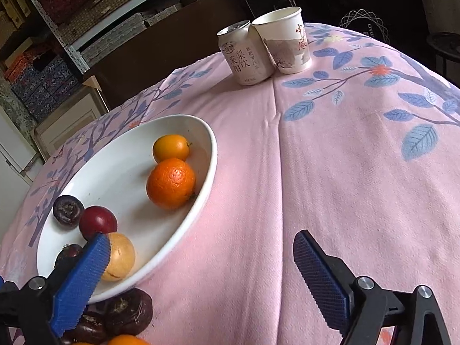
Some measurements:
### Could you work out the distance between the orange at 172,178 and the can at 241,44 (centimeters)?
about 22.1 centimeters

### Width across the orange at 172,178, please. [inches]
about 1.5 inches

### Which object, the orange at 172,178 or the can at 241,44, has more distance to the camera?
the can

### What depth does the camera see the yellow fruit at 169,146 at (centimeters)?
about 25.1 centimeters

